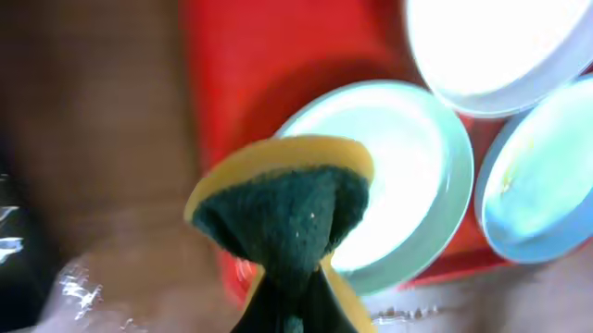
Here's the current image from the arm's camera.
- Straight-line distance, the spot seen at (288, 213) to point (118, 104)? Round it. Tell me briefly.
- About 17 centimetres.
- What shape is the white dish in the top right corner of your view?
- It looks round, though part of it is cut off by the edge of the view.
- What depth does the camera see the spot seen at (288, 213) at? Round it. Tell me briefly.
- Approximately 7 centimetres.
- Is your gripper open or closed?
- It looks closed.
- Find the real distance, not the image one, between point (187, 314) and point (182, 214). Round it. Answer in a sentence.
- I get 10 centimetres.
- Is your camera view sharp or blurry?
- The view is blurry, with most of the scene out of focus.
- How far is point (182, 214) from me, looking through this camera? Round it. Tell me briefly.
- Close to 22 centimetres.
